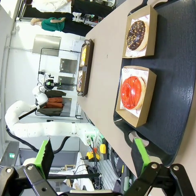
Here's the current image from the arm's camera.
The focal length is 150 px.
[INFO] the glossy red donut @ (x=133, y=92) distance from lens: 0.381 m.
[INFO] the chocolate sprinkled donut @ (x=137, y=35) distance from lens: 0.374 m.
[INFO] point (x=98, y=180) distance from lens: 0.920 m.
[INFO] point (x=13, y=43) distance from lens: 3.807 m.
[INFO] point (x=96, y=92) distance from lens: 0.788 m.
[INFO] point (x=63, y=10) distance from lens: 2.125 m.
